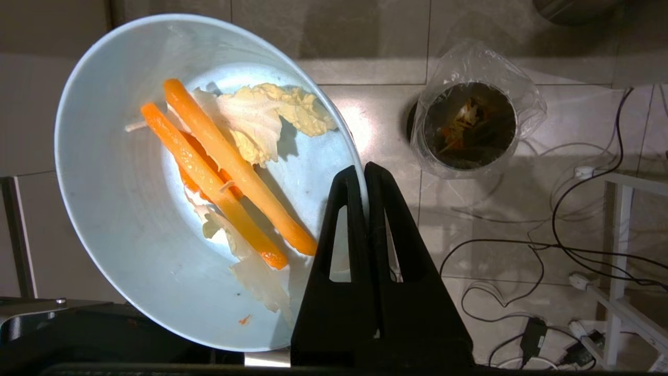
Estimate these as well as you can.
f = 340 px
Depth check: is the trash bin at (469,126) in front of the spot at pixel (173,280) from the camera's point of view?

no

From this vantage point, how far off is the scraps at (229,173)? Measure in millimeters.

about 139 millimeters

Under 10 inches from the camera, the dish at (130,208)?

yes

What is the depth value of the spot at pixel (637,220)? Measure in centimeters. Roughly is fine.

about 100 centimeters

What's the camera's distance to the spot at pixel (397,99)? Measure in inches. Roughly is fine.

about 41 inches

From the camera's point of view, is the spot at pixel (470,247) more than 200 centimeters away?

no

